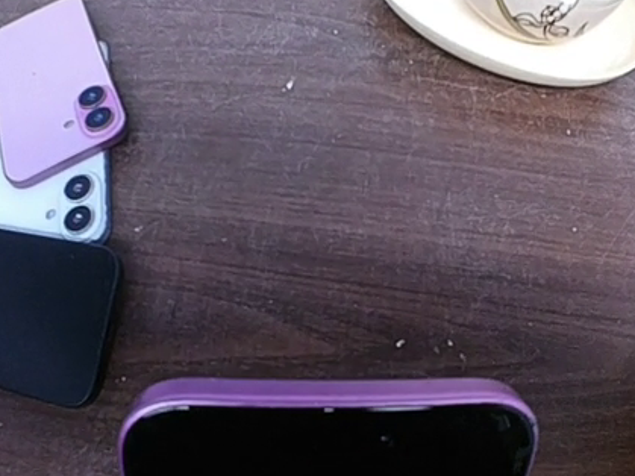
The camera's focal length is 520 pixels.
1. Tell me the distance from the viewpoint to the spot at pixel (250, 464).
Depth: 2.9 in.
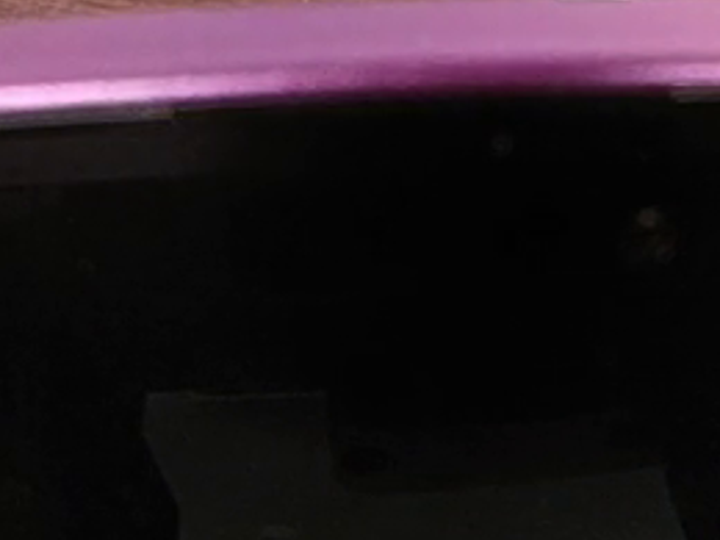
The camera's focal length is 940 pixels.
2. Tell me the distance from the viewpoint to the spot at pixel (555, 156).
Depth: 1.5 in.
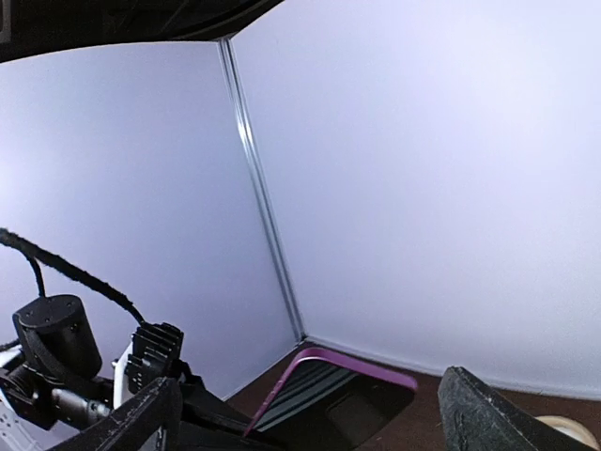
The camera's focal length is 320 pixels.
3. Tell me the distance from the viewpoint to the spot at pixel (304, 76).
Depth: 28.4 in.
